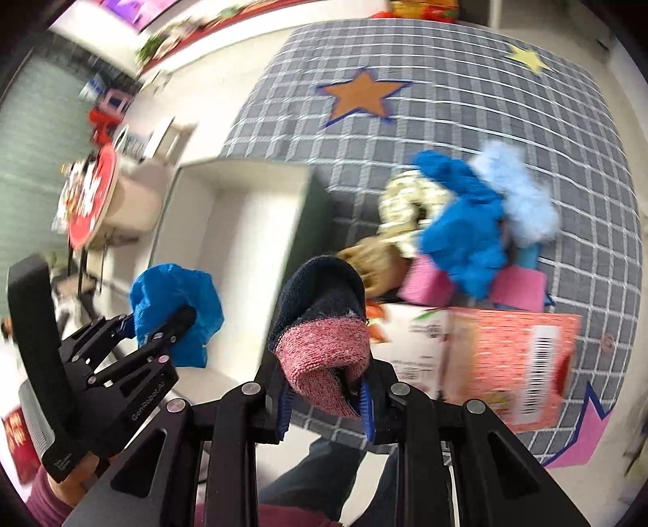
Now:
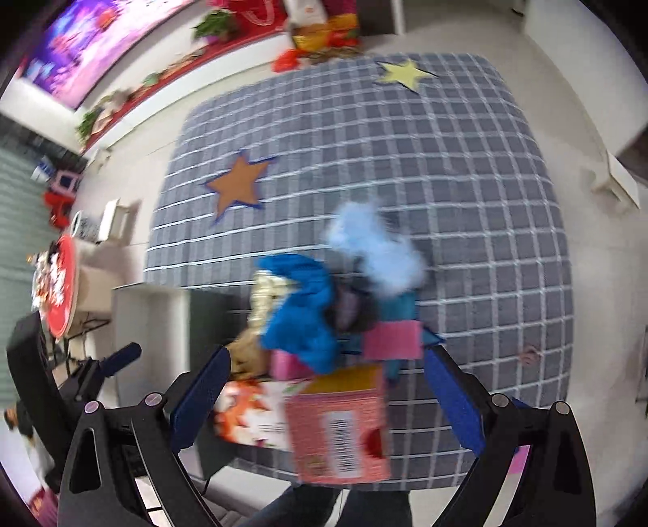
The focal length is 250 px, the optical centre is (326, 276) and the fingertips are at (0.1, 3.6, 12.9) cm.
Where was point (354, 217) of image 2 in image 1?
[504, 155]
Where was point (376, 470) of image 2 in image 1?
[552, 412]
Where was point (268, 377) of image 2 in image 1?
[394, 298]
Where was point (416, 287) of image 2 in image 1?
[541, 243]
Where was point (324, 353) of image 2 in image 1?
[491, 272]
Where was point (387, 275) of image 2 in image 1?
[531, 217]
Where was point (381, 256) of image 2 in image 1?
[526, 198]
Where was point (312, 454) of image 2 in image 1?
[502, 388]
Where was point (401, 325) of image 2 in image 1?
[530, 274]
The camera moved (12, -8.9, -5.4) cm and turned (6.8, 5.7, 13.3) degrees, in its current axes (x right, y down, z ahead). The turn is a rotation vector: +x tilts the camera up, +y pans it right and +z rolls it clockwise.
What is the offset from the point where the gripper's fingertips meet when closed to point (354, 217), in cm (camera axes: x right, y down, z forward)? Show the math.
Same point in image 1: (504, 155)
Lens distortion: too large to triangulate
Estimated depth ≈ 30.9 cm
Right of the camera = (x - centre x) * depth / focal length = (354 - 326) * 30.9 / 250 = 3.5 cm
Down from the camera = (y - centre y) * depth / focal length = (217 - 276) * 30.9 / 250 = -7.3 cm
Offset = (right, down, depth) - fingertips = (3.5, -7.3, 30.9) - (0.1, 3.6, 12.9) = (3.4, -10.9, 18.0) cm
Would the fingertips close on that exact spot? no
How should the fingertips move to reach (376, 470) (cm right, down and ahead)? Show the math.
Same point in image 1: (552, 412)
Lens distortion: too large to triangulate
Estimated depth ≈ 15.5 cm
Right of the camera ≈ 4.1 cm
Down from the camera ≈ 15.8 cm
Offset = (right, down, depth) - fingertips = (4.1, 15.8, 15.5) - (0.1, 3.6, 12.9) = (4.0, 12.2, 2.6) cm
Would the fingertips close on that exact spot? no
